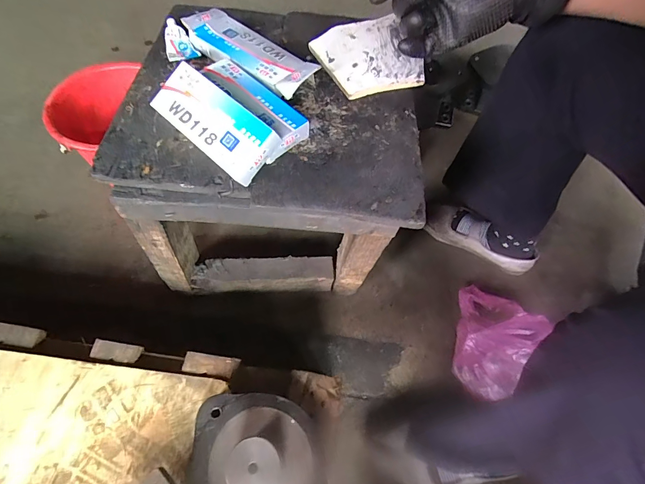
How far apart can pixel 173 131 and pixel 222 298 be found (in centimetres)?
34.2

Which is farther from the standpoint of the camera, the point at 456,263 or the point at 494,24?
the point at 456,263

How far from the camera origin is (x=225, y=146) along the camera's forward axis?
354 mm

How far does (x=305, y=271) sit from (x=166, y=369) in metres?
0.263

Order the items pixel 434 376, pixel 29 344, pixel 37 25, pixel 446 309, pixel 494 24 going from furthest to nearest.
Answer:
pixel 37 25 > pixel 446 309 > pixel 434 376 > pixel 29 344 > pixel 494 24

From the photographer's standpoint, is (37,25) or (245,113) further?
(37,25)

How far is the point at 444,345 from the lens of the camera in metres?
0.668

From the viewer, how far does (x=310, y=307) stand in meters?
0.656

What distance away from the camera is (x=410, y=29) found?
1.126 feet

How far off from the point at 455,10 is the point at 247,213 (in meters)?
0.289

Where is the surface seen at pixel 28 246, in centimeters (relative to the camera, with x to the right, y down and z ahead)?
(-56.3, 0.9, 65.2)

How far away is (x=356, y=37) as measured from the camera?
1.685 ft

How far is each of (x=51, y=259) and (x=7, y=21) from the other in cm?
87.8

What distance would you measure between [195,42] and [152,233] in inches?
10.75

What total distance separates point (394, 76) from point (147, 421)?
1.715 feet

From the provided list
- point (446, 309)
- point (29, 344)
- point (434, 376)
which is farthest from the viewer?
point (446, 309)

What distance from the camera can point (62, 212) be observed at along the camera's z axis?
708 millimetres

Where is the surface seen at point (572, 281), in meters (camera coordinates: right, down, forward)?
(0.531, 0.082, 0.791)

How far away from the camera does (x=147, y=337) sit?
0.631 metres

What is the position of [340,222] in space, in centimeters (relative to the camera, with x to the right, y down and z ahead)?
(1.9, -2.2, 39.1)

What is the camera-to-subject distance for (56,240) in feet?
2.200

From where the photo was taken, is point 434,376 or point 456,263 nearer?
point 434,376

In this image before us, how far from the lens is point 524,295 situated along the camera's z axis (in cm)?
74.0
